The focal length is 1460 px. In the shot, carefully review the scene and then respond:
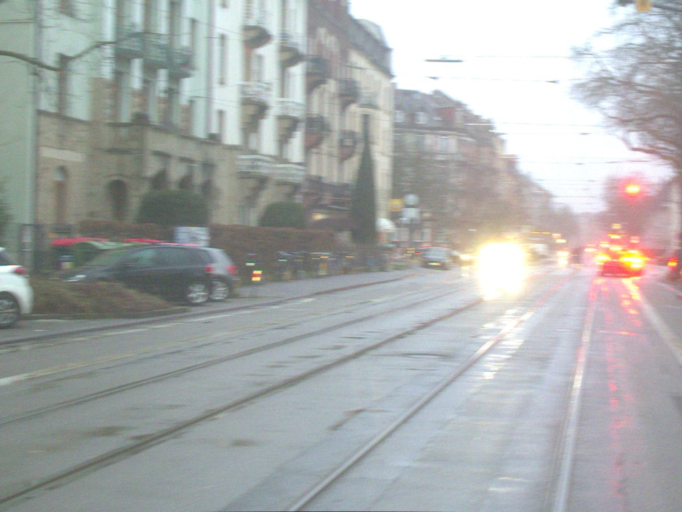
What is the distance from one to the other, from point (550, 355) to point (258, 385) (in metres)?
6.93

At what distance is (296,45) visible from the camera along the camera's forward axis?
3034 inches

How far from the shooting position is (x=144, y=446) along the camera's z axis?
10.6 m

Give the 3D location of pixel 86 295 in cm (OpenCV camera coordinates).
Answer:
(-498, 77, 2846)

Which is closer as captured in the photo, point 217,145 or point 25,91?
point 25,91

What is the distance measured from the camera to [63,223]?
46.9 m

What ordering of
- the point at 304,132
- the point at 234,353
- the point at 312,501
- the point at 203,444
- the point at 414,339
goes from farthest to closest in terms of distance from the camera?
the point at 304,132 → the point at 414,339 → the point at 234,353 → the point at 203,444 → the point at 312,501

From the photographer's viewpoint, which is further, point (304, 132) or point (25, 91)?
point (304, 132)

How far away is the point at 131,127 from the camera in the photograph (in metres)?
50.1

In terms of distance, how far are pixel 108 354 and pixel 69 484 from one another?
10.2 metres

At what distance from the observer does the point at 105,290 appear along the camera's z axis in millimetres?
28691

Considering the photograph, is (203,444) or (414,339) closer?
(203,444)

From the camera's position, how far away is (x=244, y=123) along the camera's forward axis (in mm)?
68808

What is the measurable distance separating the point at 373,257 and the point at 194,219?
2608 centimetres

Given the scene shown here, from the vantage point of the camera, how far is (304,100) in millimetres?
77119

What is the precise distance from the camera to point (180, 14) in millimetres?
58674

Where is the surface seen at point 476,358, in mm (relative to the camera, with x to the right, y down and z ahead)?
(1844, 1392, 19958)

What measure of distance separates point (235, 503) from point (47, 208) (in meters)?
38.0

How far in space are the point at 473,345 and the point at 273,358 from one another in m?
4.51

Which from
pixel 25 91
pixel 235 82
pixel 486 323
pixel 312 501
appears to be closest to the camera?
pixel 312 501

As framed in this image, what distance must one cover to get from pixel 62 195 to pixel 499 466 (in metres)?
38.2

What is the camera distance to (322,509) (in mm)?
8331

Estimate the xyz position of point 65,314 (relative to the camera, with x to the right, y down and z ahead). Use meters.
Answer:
(-5.19, 1.09, 27.44)
